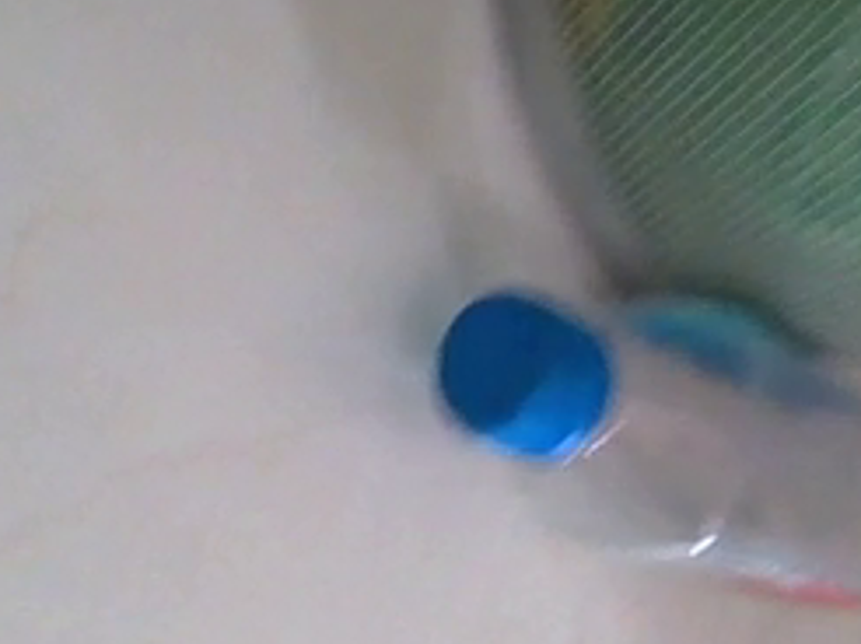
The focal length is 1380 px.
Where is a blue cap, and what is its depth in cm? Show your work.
Pixel: (523, 362)
Edges: (442, 342), (608, 408)
Apparent size = sqrt((608 - 442)**2 + (408 - 342)**2) = 179 px
True size ~ 3.4 cm
Depth = focal length * true size / apparent size = 1380 * 3.4 / 179 = 26.2 cm
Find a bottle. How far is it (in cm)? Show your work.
Pixel: (677, 432)
Edges: (667, 562), (733, 305)
Apparent size = sqrt((733 - 667)**2 + (562 - 305)**2) = 265 px
True size ~ 5.6 cm
Depth = focal length * true size / apparent size = 1380 * 5.6 / 265 = 29.2 cm
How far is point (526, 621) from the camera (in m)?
0.31
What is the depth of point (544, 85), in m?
0.29
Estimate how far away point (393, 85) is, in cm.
26.8
